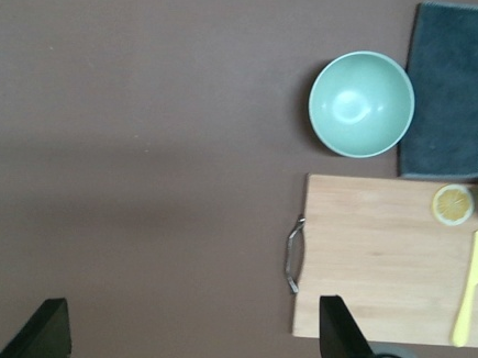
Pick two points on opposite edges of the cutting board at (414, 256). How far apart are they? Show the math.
Actual size ~ 23.6 cm
Edge pixels: (409, 343), (419, 181)
Size in the image = sqrt((419 - 409)**2 + (343 - 181)**2) = 162 px
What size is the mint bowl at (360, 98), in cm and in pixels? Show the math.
Actual size ~ 13.6 cm
Edge pixels: (361, 51), (361, 157)
Size in the image = 157 - 51 = 106 px
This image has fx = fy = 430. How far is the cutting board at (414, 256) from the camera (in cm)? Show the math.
Depth = focal length * actual size / size in the image = 430 * 23.6 / 162 = 62.6 cm
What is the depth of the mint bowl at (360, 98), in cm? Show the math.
Depth = focal length * actual size / size in the image = 430 * 13.6 / 106 = 55.2 cm
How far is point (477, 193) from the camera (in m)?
0.589
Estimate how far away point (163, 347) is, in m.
0.612
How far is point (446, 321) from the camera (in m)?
0.606
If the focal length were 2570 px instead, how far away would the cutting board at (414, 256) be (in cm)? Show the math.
Depth = focal length * actual size / size in the image = 2570 * 23.6 / 162 = 374.4 cm
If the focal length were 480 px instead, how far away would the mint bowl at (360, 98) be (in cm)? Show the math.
Depth = focal length * actual size / size in the image = 480 * 13.6 / 106 = 61.6 cm
